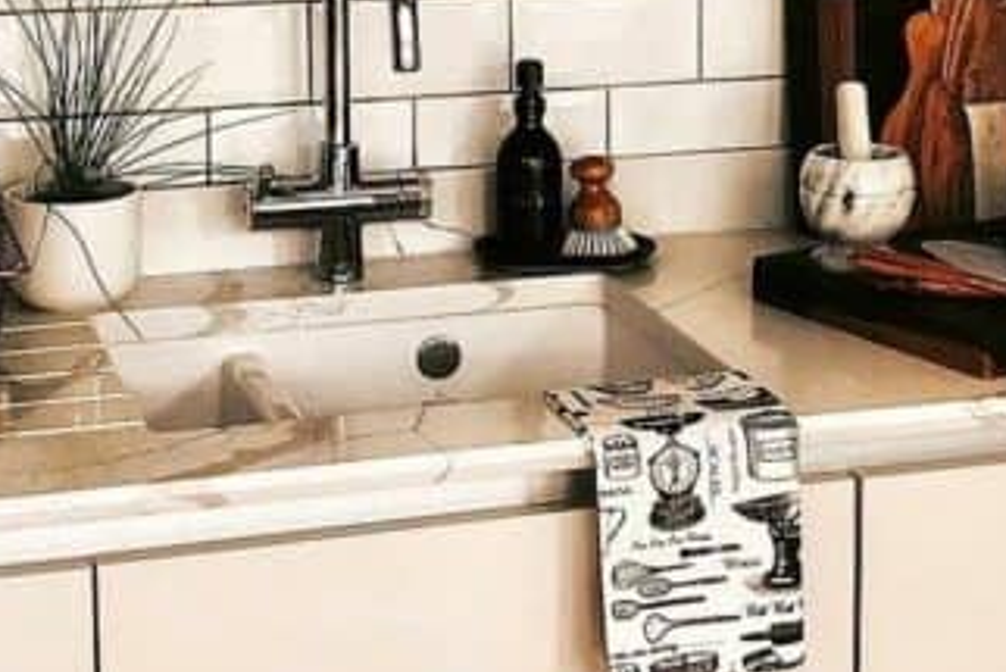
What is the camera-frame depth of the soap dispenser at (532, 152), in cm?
251.8
